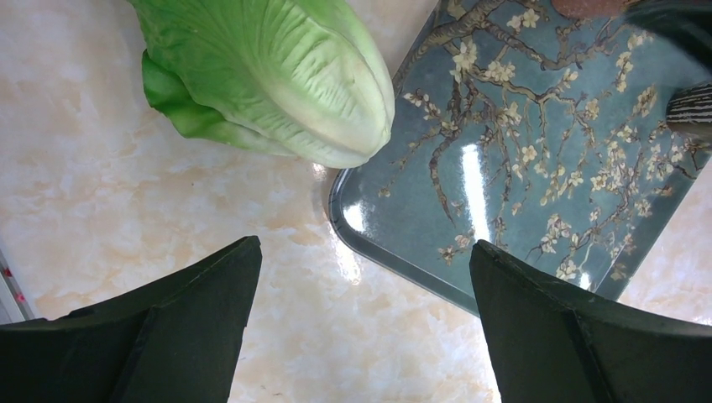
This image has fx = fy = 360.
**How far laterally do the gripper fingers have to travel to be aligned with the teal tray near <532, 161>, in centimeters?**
Around 15.5 cm right.

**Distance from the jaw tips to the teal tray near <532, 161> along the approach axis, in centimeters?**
I'd say 15.8 cm.

